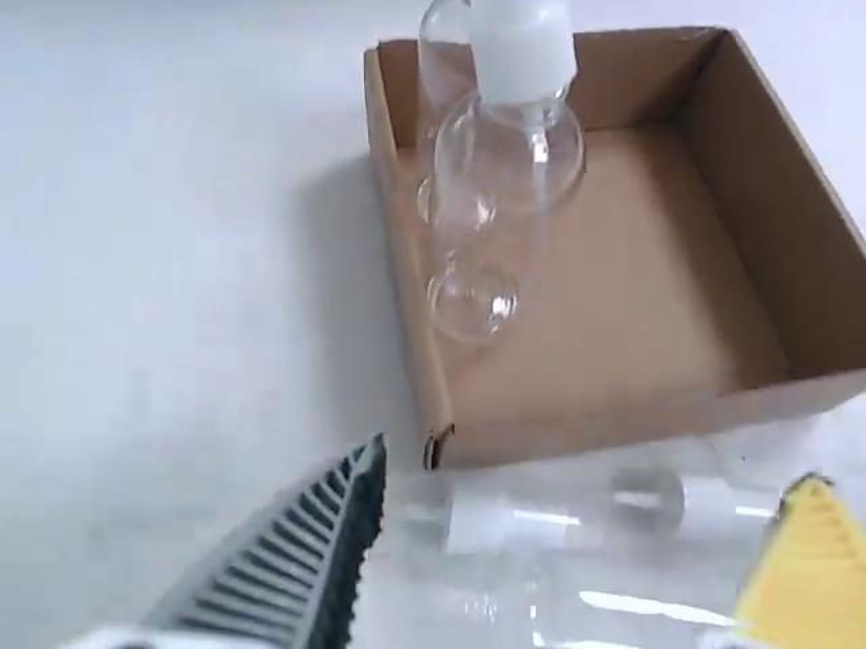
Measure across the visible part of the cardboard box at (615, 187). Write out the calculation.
Real size ≈ 15.7 cm
Edges: (592, 34), (653, 438)
Size in the image = √((653 - 592)² + (438 - 34)²) = 409 px
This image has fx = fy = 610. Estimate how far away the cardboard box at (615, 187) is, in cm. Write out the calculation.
Depth = focal length × real size / size in the image = 610 × 15.7 / 409 = 23.4 cm
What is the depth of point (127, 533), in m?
0.193
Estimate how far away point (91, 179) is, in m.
0.249
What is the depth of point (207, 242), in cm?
23.9
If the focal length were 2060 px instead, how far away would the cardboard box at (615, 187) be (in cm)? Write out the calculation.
Depth = focal length × real size / size in the image = 2060 × 15.7 / 409 = 79.1 cm
